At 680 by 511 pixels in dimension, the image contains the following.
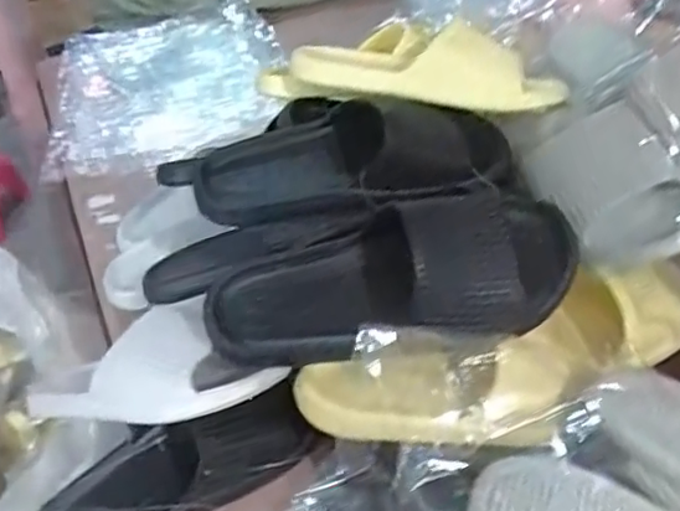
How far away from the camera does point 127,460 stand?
0.590 metres

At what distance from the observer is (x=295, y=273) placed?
21.49 inches

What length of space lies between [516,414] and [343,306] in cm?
14.9

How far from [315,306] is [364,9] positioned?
817 mm

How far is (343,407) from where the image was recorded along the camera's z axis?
1.666ft

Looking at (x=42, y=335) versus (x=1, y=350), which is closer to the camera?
(x=42, y=335)

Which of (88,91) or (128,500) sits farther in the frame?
(88,91)

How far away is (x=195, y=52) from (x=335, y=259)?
662 mm

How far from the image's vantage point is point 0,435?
1086 mm

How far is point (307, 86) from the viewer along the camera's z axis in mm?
692

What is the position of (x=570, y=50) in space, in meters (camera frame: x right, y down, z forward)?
(0.236, -0.211, 0.723)

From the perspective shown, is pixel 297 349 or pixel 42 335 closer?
pixel 297 349

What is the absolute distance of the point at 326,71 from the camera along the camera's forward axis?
0.684m

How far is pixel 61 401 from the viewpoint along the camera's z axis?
593mm

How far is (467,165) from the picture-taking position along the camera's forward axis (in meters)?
0.574

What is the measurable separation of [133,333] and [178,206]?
0.718 feet

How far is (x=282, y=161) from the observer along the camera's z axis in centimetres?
63.3

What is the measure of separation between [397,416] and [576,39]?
44.9 cm

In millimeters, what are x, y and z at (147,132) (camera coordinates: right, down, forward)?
(-256, -164, 935)

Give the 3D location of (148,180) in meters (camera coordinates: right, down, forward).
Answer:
(-0.237, -0.093, 0.871)

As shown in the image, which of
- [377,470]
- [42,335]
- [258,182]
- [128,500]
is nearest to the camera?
[377,470]

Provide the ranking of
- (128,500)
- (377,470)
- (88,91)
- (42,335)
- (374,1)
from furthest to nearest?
(374,1)
(88,91)
(42,335)
(128,500)
(377,470)

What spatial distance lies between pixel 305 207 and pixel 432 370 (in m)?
0.183
